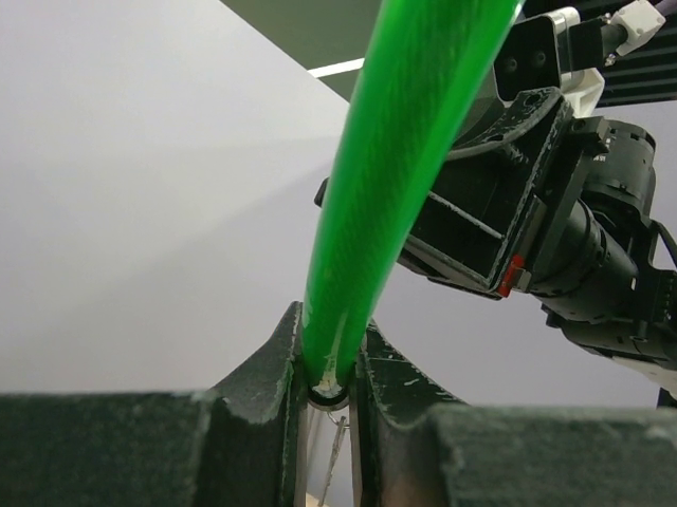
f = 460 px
Between the point at (x=290, y=340) and the point at (x=583, y=131), the one that lies farther from the camera is the point at (x=583, y=131).
Looking through the camera, the point at (x=381, y=322) is about 1110 millimeters away.
Of the point at (x=13, y=271) and the point at (x=546, y=332), the camera is closer to the point at (x=13, y=271).
